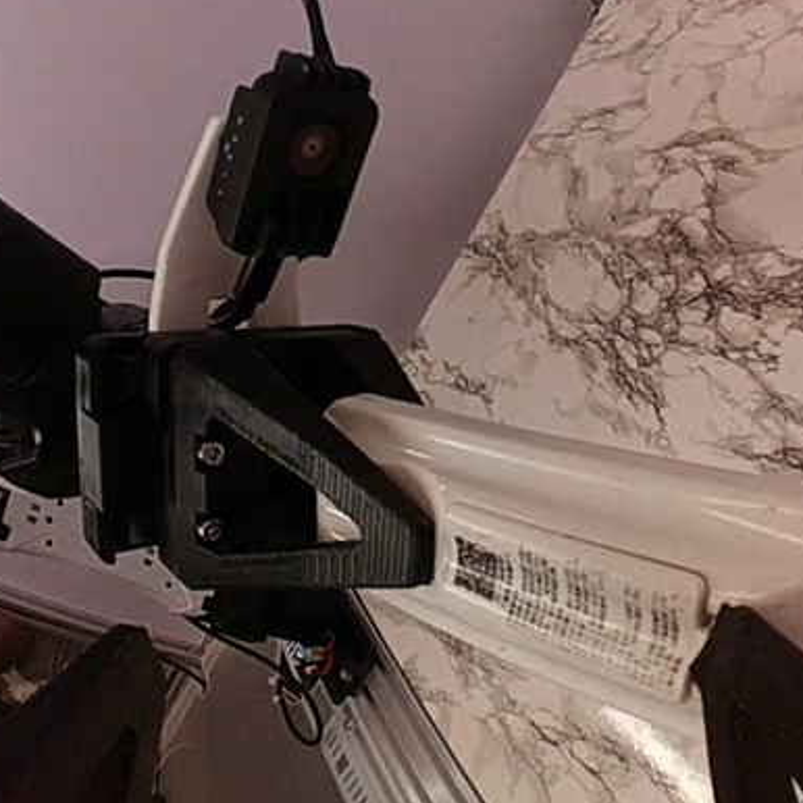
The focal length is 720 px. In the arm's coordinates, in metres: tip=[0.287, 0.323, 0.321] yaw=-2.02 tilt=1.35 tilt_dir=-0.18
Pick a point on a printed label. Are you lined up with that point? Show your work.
Printed label: at (571, 596)
Where the gripper would land if it went straight down: (588, 687)
Error right in the image: about 0.005 m (measured in the arm's xy plane; from this camera angle, the point appears left of the landing spot)
Error up in the image: about 0.016 m
Image right, in the arm's axes = (cos(yaw), sin(yaw)) = (cos(-2.02), sin(-2.02)) = (-0.434, -0.901)
Image up, in the arm's axes = (-sin(yaw), cos(yaw)) = (0.901, -0.434)
Move = error right * image right + error up * image up = 0.005 * (-0.434, -0.901) + 0.016 * (0.901, -0.434) = (0.012, -0.011) m
New position = tip + move = (0.287, 0.323) + (0.012, -0.011) = (0.299, 0.312) m
Distance to move = sqrt(0.012^2 + (-0.011)^2) = 0.016 m
Lined up (within 0.02 m)? 0.016 < 0.02, so yes
